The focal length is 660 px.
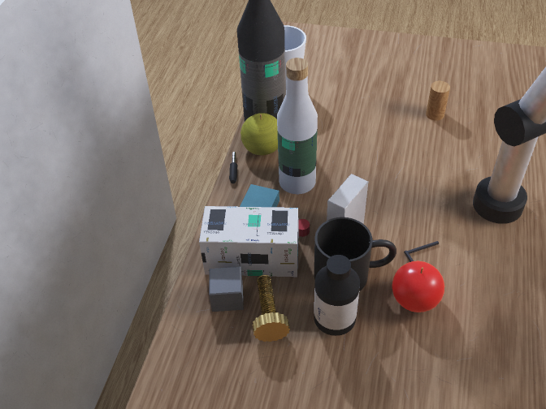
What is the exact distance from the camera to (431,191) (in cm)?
104.9

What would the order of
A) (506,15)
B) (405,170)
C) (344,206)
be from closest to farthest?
(344,206) → (405,170) → (506,15)

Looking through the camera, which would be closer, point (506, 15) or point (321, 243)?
point (321, 243)

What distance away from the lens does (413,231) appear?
3.264 ft

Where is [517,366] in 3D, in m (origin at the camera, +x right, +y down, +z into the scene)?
(0.312, 0.207, 0.841)

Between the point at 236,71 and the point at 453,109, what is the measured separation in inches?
56.40

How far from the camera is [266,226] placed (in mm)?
909

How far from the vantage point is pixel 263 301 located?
88.1 cm

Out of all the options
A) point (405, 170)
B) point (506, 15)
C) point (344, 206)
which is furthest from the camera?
point (506, 15)

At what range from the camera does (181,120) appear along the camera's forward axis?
7.575 ft

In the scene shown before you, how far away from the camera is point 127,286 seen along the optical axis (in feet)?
5.556

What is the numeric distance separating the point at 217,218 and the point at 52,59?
0.493 m

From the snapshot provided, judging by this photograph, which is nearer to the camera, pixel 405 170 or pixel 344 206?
pixel 344 206

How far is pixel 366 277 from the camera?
923 millimetres

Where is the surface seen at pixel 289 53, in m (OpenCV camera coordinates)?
(0.029, -0.259, 1.128)

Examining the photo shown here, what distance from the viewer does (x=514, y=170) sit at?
3.062 ft

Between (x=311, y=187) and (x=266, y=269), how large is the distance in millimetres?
186

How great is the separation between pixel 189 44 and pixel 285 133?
177.7cm

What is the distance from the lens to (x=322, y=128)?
115.8 centimetres

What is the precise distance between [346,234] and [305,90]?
213 mm

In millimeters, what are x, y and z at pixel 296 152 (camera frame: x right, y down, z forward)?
(35, -78, 986)

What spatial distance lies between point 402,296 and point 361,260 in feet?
0.237
